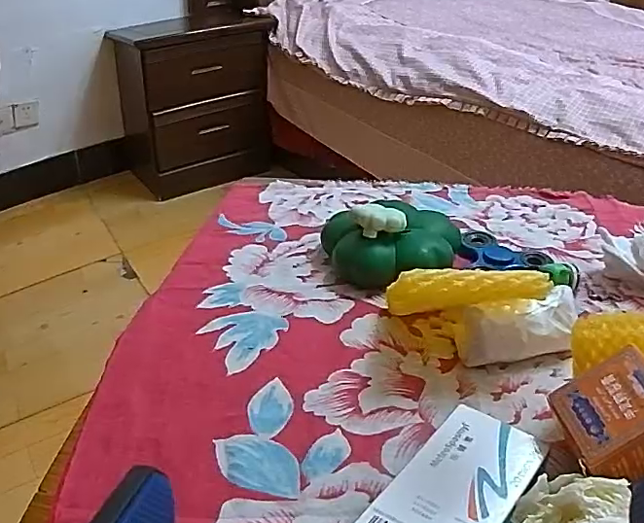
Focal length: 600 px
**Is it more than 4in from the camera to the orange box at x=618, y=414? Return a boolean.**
True

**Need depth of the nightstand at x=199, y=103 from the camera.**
69.0in.

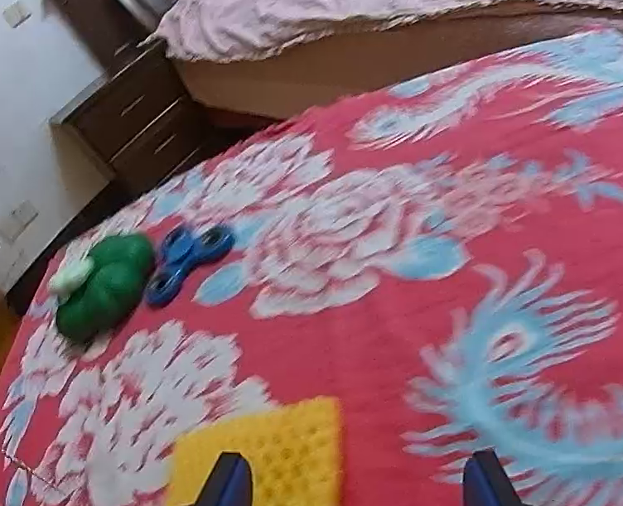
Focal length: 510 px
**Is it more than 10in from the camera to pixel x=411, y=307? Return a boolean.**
False

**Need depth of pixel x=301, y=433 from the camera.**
7.1in.

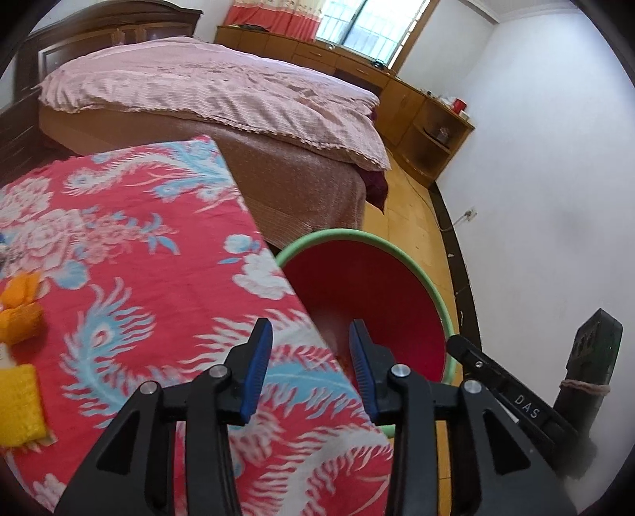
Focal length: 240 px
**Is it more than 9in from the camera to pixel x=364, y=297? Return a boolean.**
True

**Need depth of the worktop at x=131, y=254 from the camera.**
6.3in.

